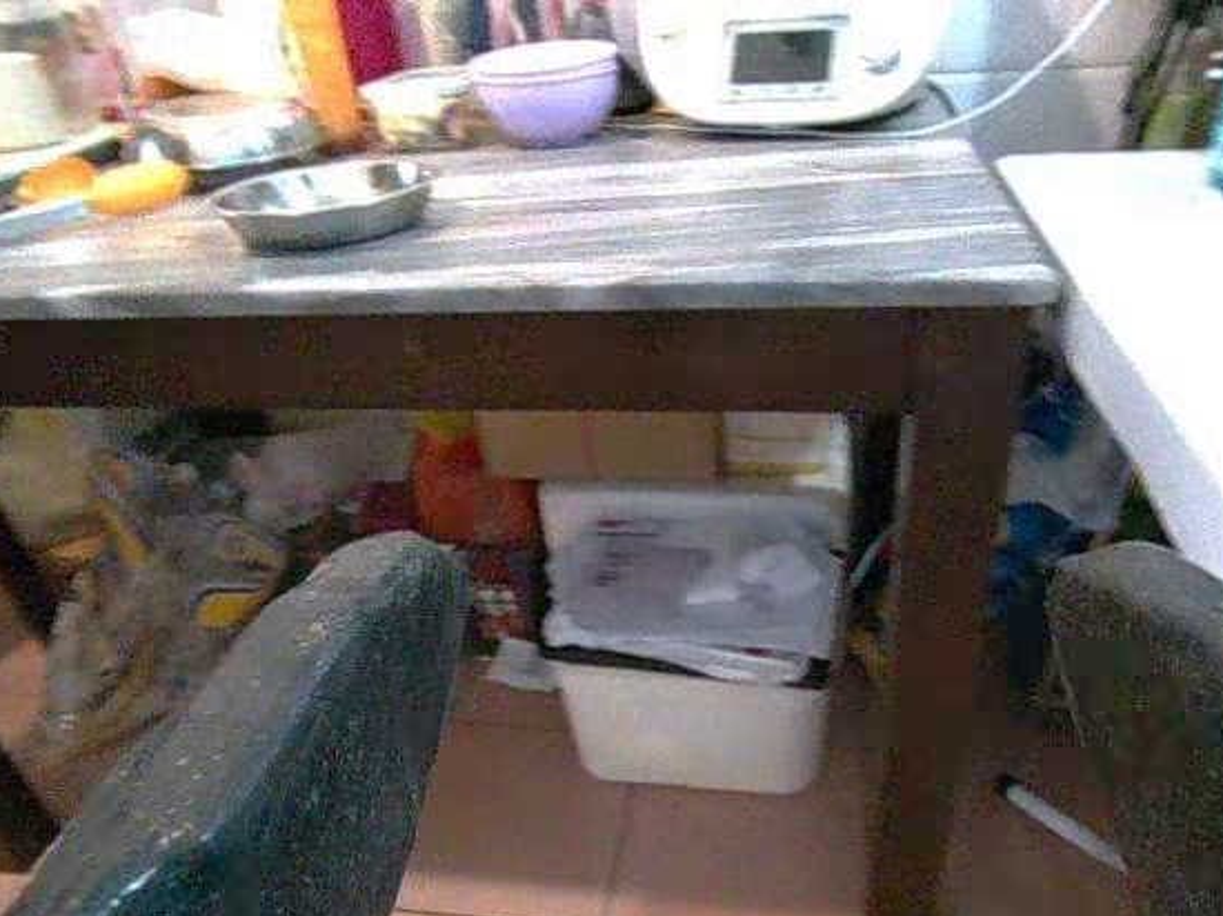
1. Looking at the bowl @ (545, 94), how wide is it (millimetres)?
130 mm
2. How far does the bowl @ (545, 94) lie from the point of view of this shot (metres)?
0.819 m
